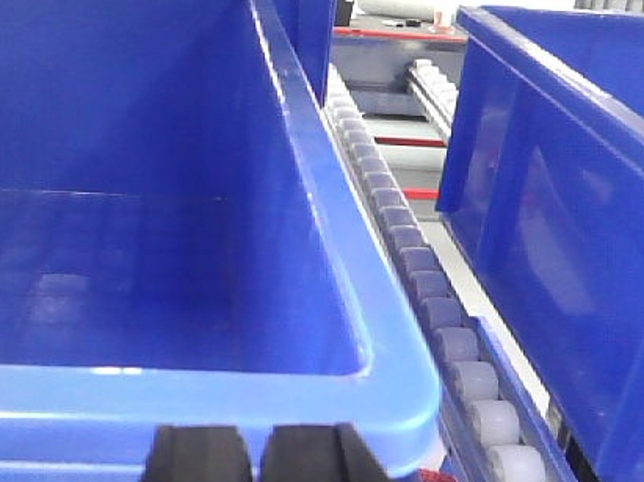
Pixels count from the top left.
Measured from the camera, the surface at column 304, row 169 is 289 millimeters away.
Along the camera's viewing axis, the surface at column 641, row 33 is 620 millimeters out.
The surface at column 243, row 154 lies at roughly 487 millimeters from the camera.
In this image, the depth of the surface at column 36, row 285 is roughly 482 millimeters.
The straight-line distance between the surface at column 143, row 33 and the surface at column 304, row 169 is 326 millimeters.
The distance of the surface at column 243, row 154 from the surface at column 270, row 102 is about 113 millimeters.
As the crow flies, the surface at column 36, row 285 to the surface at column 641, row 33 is 482 millimeters.
